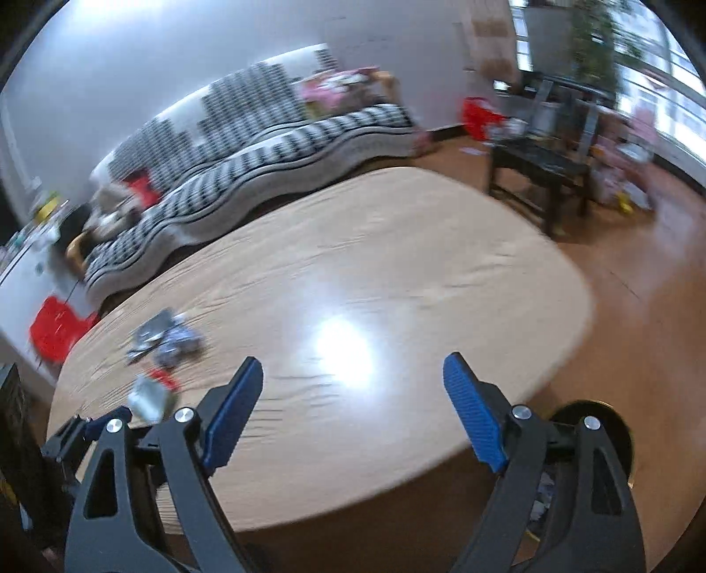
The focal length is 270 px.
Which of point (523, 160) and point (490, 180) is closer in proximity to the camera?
point (523, 160)

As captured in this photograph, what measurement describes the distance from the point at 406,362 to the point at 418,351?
1.6 centimetres

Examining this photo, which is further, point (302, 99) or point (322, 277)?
point (302, 99)

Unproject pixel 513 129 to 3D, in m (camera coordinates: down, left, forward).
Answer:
(-1.273, -1.273, 1.611)

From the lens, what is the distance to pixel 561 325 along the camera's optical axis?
0.696 feet

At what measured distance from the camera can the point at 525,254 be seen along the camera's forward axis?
287 mm

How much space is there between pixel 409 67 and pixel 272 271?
1845mm

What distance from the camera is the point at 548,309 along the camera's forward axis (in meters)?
0.229

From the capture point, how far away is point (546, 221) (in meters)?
0.844

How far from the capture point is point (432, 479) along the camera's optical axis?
0.477 meters

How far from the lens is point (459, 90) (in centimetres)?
156.4

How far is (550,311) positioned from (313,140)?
0.927m

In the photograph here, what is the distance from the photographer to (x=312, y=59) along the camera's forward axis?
107.0 cm

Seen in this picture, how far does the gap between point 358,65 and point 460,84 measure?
85.1cm

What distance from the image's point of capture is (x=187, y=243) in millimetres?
867

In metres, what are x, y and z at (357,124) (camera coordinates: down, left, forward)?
(-0.619, -0.009, 0.890)

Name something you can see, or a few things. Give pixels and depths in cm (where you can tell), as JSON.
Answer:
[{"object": "red bag", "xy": [479, 115], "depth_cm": 159.5}, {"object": "black bin", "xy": [619, 436]}, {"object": "black-and-white patterned sofa", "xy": [265, 146], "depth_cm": 95.5}, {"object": "red box", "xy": [58, 331]}, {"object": "dark side table", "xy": [538, 168], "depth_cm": 78.7}, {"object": "silvery wrapper", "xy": [150, 399], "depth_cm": 25.7}]

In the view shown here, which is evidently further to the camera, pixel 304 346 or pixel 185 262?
pixel 185 262
